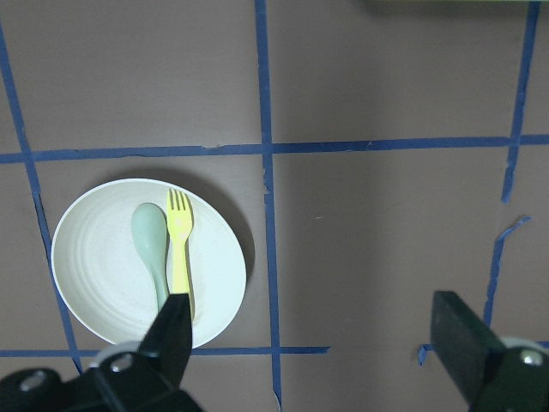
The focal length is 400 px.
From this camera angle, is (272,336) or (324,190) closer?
(324,190)

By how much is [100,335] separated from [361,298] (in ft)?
0.938

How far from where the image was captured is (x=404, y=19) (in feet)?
1.164

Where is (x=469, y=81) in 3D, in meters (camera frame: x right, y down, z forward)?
(0.174, -0.113, 0.371)

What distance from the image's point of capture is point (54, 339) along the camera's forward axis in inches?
18.42

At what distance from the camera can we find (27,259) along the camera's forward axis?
0.435 meters

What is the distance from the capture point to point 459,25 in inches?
14.01

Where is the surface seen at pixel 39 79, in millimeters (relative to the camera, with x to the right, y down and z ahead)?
(-227, -118, 375)

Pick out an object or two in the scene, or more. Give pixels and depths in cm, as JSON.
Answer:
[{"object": "plate", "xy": [94, 258], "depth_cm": 43.4}]

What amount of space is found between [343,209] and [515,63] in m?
0.207

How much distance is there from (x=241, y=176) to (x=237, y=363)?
227 mm

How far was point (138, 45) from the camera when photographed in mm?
365

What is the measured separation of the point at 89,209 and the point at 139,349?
0.344m

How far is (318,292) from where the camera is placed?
0.441 m

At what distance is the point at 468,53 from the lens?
363 mm

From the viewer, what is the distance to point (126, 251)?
1.413 feet

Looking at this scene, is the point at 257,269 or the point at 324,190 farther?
the point at 257,269

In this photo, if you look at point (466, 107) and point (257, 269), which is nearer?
point (466, 107)
